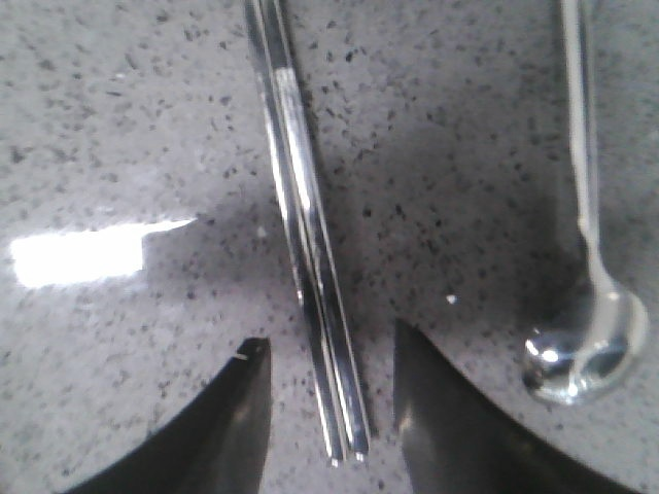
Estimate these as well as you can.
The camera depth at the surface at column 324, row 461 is sixteen centimetres.
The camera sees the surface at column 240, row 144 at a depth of fourteen centimetres.
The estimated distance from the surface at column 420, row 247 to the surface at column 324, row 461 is seven centimetres.
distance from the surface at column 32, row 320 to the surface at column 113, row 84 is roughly seven centimetres
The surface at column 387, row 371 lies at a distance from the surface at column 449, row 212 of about five centimetres.
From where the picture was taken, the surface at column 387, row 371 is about sixteen centimetres away.
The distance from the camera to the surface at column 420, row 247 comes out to fifteen centimetres.
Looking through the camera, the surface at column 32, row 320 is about fourteen centimetres away.
